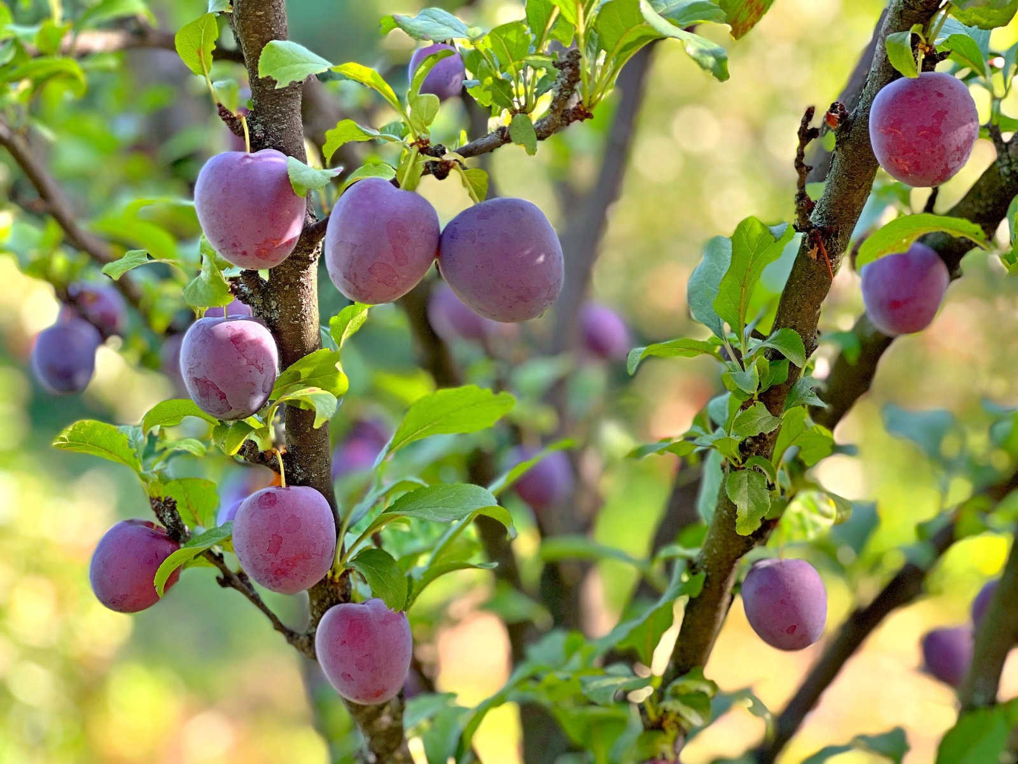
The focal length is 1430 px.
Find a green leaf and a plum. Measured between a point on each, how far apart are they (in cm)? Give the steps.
Green leaf: pixel (912, 232), depth ≈ 55.0 cm
Plum: pixel (503, 260), depth ≈ 49.4 cm
Offset in the image plane ≈ 15.8 cm
Depth offset = 55.0 − 49.4 = 5.6 cm
Total distance = √(offset in the image plane² + depth offset²) = √(15.8² + 5.6²) = 16.8 cm
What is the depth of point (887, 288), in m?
0.618
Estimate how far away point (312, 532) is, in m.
0.516
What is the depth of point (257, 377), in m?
0.499
